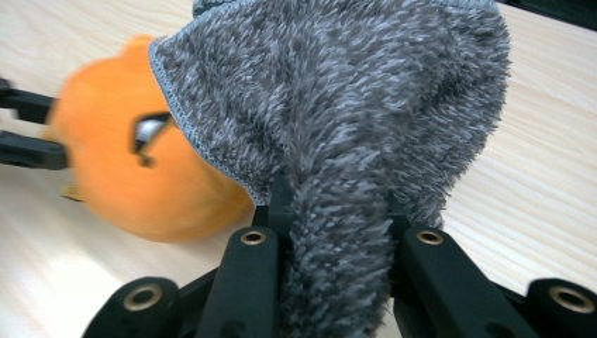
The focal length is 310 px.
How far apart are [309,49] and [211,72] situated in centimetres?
3.4

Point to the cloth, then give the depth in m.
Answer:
(352, 119), 0.074 m

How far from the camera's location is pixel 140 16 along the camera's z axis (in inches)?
14.65

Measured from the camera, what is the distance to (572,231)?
0.744ft

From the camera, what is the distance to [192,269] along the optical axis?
8.71 inches

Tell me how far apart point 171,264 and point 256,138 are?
17.1cm

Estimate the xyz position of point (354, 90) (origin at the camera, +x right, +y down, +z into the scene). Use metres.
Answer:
(0.014, -0.019, 0.075)

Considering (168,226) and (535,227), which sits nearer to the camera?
(168,226)

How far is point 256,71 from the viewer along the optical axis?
9.2cm

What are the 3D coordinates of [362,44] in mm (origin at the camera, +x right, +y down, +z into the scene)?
(16, -31, 77)

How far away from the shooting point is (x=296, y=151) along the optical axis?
0.081 metres

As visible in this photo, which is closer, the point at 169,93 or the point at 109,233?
the point at 169,93

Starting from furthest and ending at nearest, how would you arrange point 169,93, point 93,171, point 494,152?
point 494,152, point 93,171, point 169,93

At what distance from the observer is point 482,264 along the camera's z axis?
0.217 m

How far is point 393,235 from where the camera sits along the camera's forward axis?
0.077 metres

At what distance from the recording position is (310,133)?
0.077 metres

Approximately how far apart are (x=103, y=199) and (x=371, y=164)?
0.516ft

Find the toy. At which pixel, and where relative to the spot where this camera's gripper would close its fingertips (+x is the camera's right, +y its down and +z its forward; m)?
(128, 169), offset (-0.100, -0.006, 0.051)

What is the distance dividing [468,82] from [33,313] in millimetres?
290
